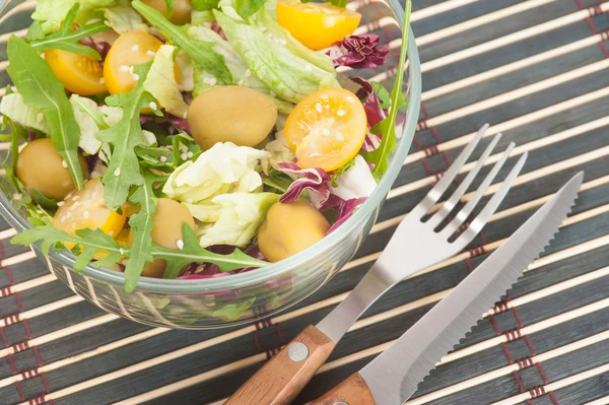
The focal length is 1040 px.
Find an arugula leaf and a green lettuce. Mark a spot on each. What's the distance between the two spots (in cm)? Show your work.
Arugula leaf: at (120, 251), depth ~ 32.9 cm
Green lettuce: at (274, 62), depth ~ 36.1 cm
Difference across the image ~ 8.0 cm
Depth difference = 36.1 - 32.9 = 3.2 cm
Total distance = sqrt(difference across the image**2 + depth difference**2) = sqrt(8.0**2 + 3.2**2) = 8.6 cm
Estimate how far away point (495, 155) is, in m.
0.421
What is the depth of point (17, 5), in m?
0.382
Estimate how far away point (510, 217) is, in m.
0.414
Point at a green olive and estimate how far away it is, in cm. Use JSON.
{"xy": [231, 117], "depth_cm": 34.8}
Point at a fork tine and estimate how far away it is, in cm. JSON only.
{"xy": [481, 194], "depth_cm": 40.4}
